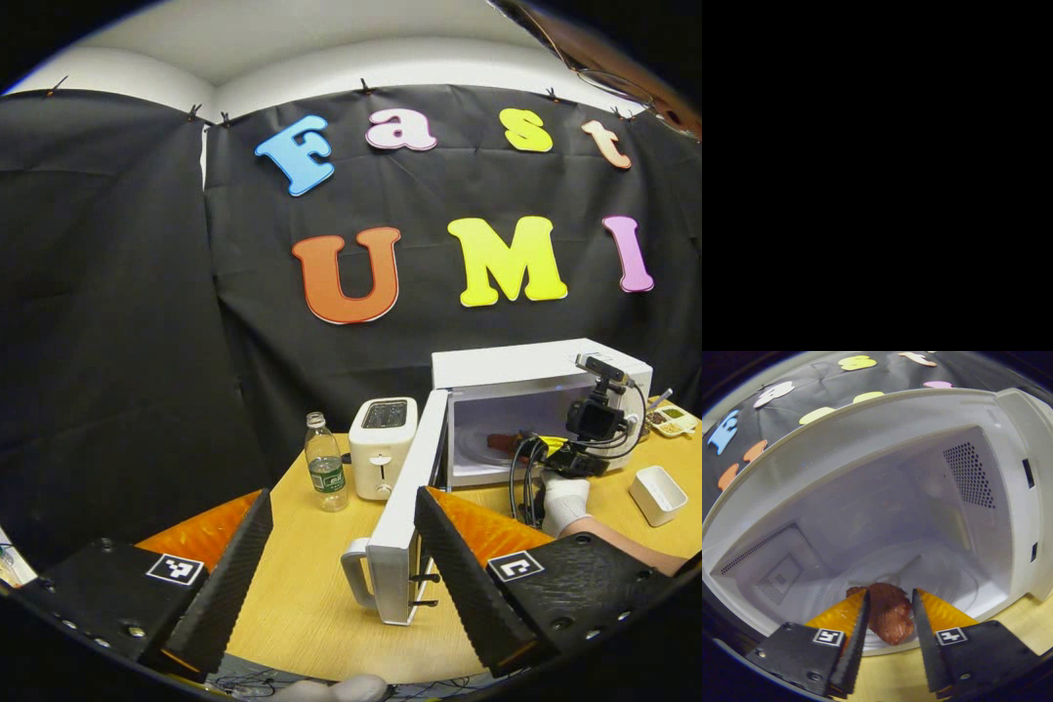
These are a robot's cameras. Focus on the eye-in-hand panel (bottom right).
- Distance of the turntable plate near (951, 579) from the lens? No need to be exact.
- 18 cm
- From this vantage point, how far off is the spot at (854, 539)? No need to be exact.
- 41 cm
- Check whether the spot at (796, 492) lies at a greater depth than the spot at (902, 575). Write 1 for yes and 0 for no.
- 0
- how far away is the food near (888, 611) from the camera in this shot
No need to be exact.
- 12 cm
- Given the spot at (927, 423) and the spot at (946, 541), return the one farther from the camera.
- the spot at (946, 541)
- Need depth of the spot at (757, 516) from the camera. No need to be exact.
- 7 cm
